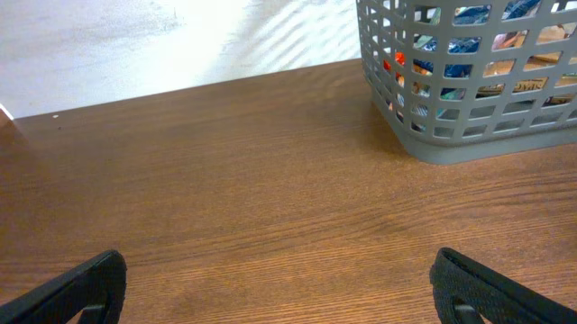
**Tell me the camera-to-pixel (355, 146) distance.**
The depth is 381 millimeters.

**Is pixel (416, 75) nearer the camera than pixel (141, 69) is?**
yes

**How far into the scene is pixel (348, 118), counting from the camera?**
433 millimeters.

